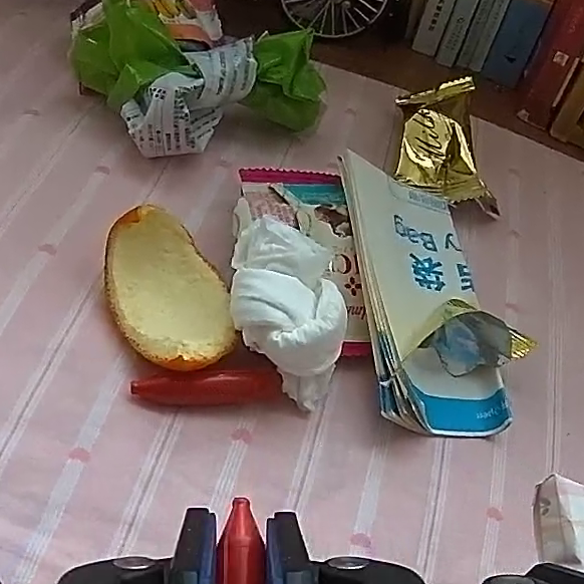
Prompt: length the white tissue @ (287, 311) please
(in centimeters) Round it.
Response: Looks like 5 centimeters.

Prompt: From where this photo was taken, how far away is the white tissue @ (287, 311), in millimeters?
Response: That's 223 millimeters.

